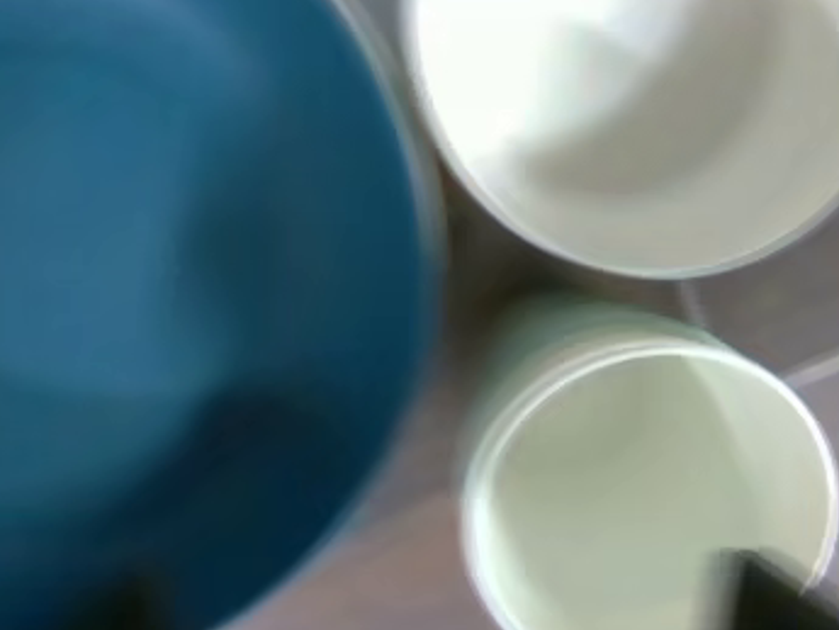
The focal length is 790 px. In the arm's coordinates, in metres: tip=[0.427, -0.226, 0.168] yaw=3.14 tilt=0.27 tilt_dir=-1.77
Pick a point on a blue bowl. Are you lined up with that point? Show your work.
Blue bowl: at (54, 278)
Where the gripper would land: (425, 368)
Error right in the image ~ -0.107 m
Error up in the image ~ 0.018 m
Image right, in the arm's axes = (cos(yaw), sin(yaw)) = (cos(3.14), sin(3.14)) = (-1.000, 0.002)
Image up, in the arm's axes = (-sin(yaw), cos(yaw)) = (-0.002, -1.000)
Move = error right * image right + error up * image up = -0.107 * (-1.000, 0.002) + 0.018 * (-0.002, -1.000) = (0.107, -0.018) m
Target = tip + move = (0.427, -0.226) + (0.107, -0.018) = (0.534, -0.244) m
Distance to move = sqrt(0.107**2 + (-0.018)**2) = 0.109 m
Lined up (within 0.02 m)? 0.109 >= 0.02, so no
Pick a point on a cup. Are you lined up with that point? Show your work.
Cup: at (650, 468)
Where the gripper would land: (425, 368)
Error right in the image ~ 0.070 m
Error up in the image ~ -0.040 m
Image right, in the arm's axes = (cos(yaw), sin(yaw)) = (cos(3.14), sin(3.14)) = (-1.000, 0.002)
Image up, in the arm's axes = (-sin(yaw), cos(yaw)) = (-0.002, -1.000)
Move = error right * image right + error up * image up = 0.070 * (-1.000, 0.002) + (-0.040) * (-0.002, -1.000) = (-0.070, 0.040) m
Target = tip + move = (0.427, -0.226) + (-0.070, 0.040) = (0.357, -0.186) m
Distance to move = sqrt((-0.070)**2 + 0.040**2) = 0.081 m
Lined up (within 0.02 m)? 0.081 >= 0.02, so no
